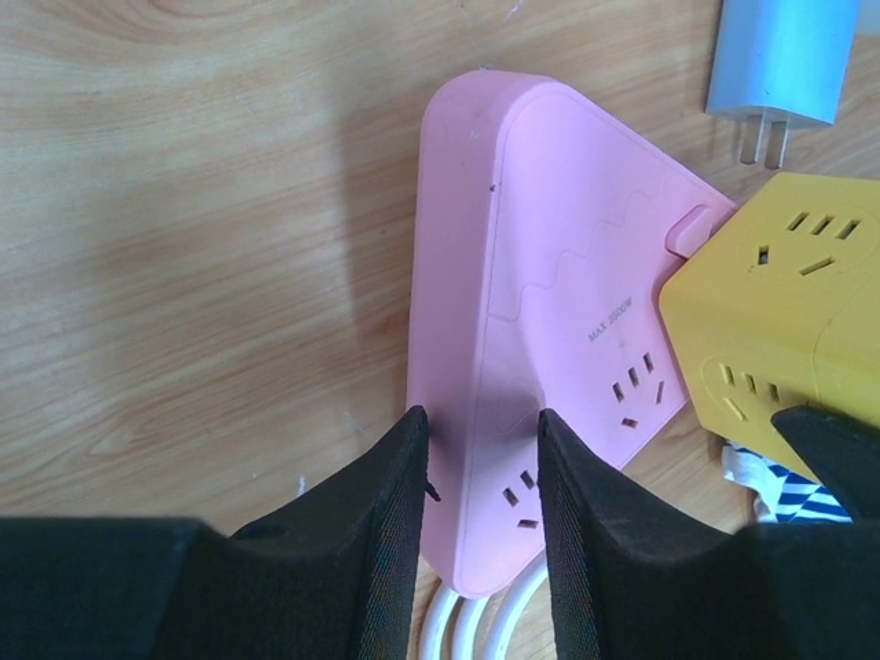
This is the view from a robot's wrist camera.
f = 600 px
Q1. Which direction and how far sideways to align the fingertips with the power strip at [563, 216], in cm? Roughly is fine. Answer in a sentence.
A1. Measured sideways from the fingers, the position of the power strip at [563, 216] is 2 cm right.

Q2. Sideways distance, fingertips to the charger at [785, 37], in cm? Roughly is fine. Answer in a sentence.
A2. Centering the tool tip on the charger at [785, 37] calls for a sideways translation of 9 cm right.

